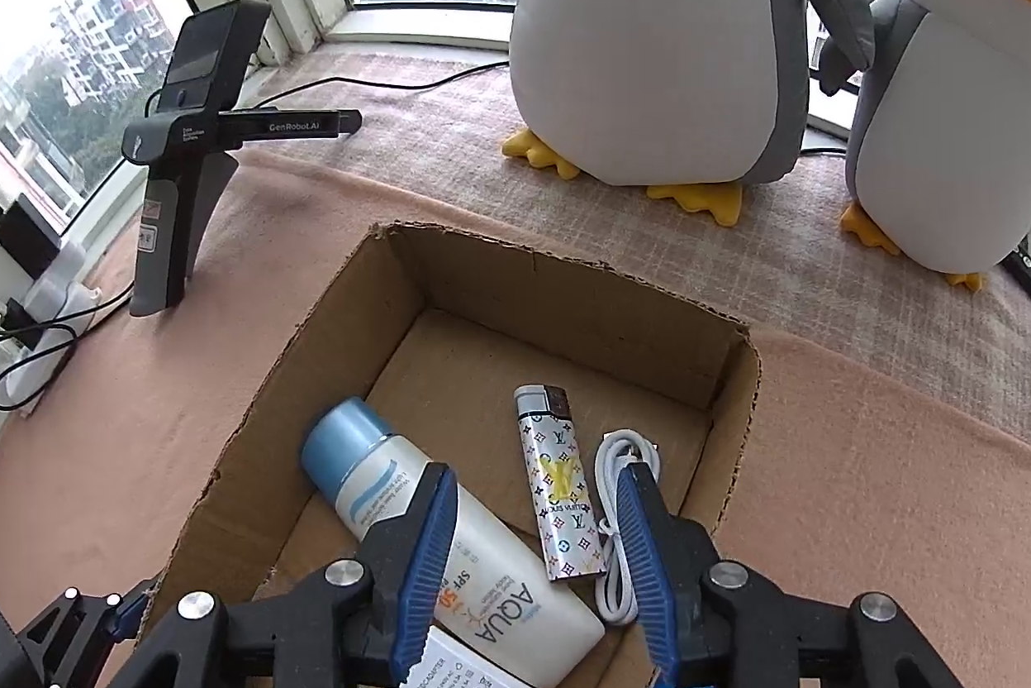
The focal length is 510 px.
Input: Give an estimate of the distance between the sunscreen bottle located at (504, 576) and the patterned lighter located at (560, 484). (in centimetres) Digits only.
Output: 4.1
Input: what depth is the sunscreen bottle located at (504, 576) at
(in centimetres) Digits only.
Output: 17.1
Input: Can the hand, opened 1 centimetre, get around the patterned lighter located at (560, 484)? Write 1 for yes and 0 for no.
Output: 0
